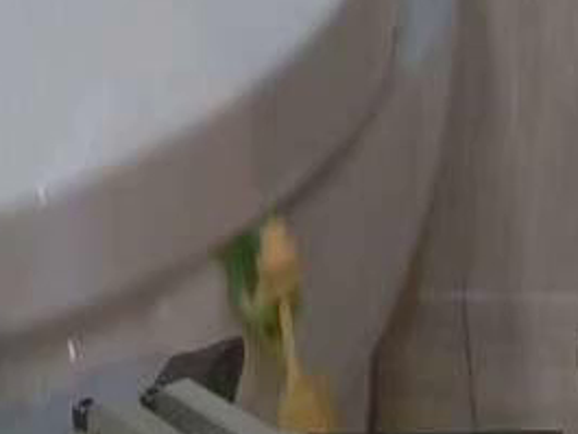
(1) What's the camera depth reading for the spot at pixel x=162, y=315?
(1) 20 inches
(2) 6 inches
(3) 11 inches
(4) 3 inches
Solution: 3
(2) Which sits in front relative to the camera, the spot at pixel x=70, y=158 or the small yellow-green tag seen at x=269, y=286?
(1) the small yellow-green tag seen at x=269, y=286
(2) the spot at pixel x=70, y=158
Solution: 2
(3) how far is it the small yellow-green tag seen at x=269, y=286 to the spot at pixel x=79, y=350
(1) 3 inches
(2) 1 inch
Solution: 1
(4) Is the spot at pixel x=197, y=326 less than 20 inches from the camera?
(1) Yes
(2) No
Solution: 1
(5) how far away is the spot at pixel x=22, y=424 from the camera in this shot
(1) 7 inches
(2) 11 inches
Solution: 2
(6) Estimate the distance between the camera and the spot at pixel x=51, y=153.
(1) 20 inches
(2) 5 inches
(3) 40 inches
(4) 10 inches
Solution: 4
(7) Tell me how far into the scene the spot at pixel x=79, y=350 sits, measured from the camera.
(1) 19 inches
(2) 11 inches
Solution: 2
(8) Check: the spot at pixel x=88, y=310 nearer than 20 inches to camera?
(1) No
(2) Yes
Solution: 2
